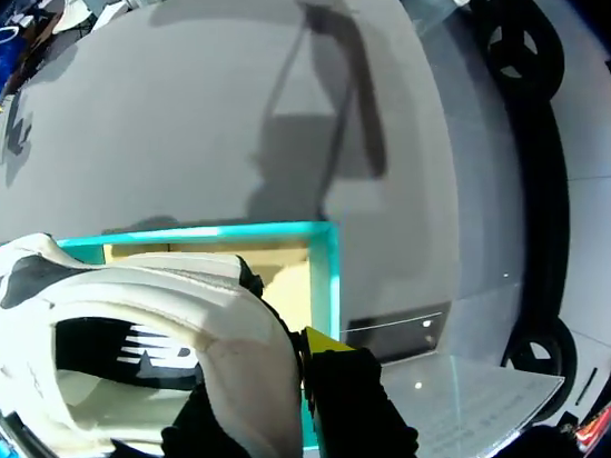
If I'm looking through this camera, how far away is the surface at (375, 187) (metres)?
0.354 metres
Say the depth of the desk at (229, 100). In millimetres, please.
325 millimetres
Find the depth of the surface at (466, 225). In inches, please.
15.0 inches
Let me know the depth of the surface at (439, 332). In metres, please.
0.380 metres
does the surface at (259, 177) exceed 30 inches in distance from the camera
nope
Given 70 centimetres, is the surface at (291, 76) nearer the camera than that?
yep
